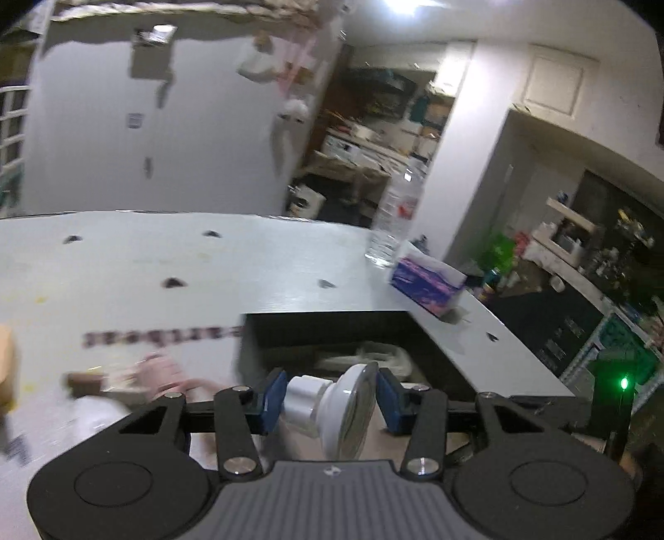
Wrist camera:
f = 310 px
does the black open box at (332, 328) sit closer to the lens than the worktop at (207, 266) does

Yep

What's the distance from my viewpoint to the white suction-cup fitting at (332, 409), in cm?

11.5 cm

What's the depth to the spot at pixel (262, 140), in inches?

40.4 in

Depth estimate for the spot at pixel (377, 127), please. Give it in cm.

290.6 cm

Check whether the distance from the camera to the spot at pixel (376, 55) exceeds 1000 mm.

Yep

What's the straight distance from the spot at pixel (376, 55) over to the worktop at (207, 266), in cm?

302.2 cm

